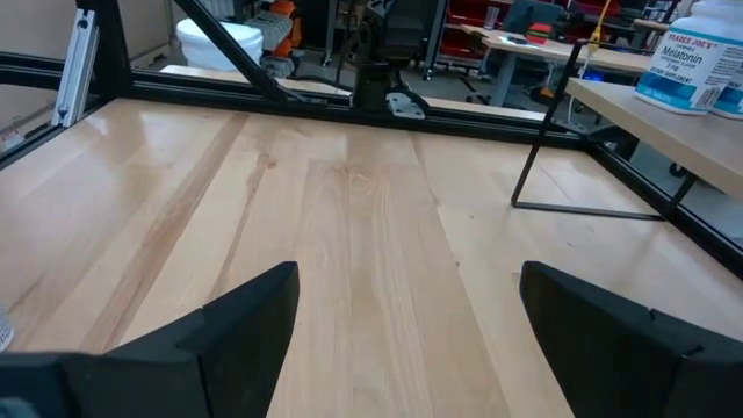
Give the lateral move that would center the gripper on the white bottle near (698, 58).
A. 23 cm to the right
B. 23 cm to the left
A.

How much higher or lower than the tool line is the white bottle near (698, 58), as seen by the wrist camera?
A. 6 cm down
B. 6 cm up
B.

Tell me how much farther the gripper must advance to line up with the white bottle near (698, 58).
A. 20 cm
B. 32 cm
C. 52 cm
A.

